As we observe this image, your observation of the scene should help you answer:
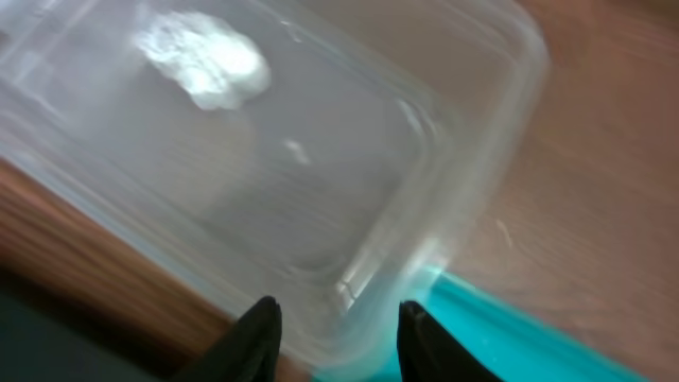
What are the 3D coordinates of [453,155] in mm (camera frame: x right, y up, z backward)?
(84, 27, -258)

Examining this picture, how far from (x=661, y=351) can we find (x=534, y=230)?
0.371 ft

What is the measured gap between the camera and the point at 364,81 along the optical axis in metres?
0.267

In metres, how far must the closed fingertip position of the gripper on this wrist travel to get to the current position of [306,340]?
0.145

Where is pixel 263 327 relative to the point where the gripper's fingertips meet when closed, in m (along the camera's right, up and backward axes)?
(-0.016, 0.004, 0.020)

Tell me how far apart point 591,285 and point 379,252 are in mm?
152

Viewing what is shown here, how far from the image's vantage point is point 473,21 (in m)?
0.285

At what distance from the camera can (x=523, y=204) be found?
0.826 feet

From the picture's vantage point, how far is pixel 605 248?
0.811ft

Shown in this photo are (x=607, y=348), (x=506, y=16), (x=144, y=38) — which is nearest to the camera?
(x=607, y=348)

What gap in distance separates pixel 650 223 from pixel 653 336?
0.080 m

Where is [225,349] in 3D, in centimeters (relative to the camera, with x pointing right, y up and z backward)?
(-2.1, -2.9, -6.4)

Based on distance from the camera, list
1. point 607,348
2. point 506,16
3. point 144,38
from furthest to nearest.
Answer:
point 506,16
point 144,38
point 607,348

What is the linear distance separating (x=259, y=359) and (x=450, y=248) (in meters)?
0.193

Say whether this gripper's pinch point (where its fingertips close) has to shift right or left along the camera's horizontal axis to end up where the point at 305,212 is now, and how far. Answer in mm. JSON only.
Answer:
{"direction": "left", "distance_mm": 24}

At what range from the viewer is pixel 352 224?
0.792 ft

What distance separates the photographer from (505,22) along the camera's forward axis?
286 millimetres

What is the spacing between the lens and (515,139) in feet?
0.863

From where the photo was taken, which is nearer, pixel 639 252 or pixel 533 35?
pixel 639 252

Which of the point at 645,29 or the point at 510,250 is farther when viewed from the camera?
the point at 645,29

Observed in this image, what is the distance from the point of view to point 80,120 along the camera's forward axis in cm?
24.8

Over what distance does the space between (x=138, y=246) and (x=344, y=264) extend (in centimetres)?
14.0

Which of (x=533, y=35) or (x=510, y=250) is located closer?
(x=510, y=250)

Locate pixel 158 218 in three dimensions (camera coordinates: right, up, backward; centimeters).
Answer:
(-12.5, -1.8, -23.6)

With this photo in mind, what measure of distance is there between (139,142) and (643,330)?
1.239ft

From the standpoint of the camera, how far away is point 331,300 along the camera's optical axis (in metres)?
0.228

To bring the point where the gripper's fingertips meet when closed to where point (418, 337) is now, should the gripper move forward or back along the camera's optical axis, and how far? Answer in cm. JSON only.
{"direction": "back", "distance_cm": 2.3}
